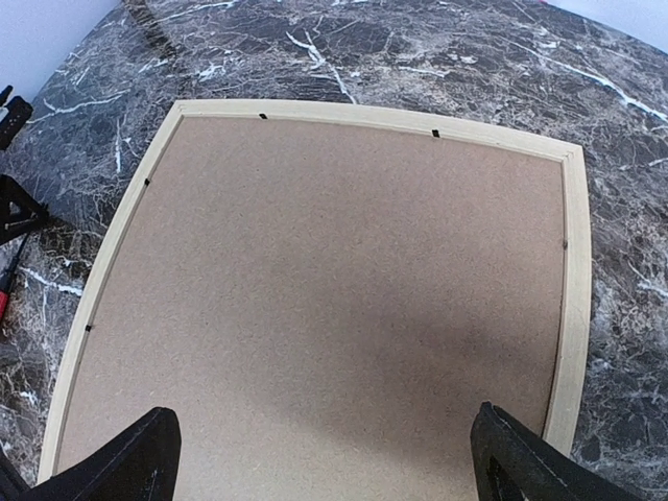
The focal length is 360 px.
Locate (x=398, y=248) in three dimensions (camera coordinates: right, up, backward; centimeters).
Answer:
(4.4, 0.1, -20.8)

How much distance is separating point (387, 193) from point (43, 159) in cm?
43.3

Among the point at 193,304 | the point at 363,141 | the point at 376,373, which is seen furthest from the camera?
the point at 363,141

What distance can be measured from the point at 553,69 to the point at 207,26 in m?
0.404

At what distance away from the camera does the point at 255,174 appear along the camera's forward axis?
0.246 metres

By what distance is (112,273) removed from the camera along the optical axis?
0.780 feet

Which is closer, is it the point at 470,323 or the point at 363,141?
the point at 470,323

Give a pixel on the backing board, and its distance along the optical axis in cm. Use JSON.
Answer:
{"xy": [334, 261], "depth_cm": 21.3}

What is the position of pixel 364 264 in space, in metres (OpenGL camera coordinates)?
(0.024, -0.008, -0.209)

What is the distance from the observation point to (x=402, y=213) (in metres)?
0.216

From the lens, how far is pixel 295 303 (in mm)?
207

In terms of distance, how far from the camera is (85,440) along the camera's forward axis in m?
0.193

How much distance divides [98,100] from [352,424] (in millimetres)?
461

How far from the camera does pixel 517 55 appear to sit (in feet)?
0.912

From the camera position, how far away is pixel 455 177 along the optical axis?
0.218 m

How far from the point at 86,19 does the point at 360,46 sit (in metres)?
0.604

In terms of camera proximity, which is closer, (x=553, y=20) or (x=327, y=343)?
(x=327, y=343)

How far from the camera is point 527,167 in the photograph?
0.694 feet
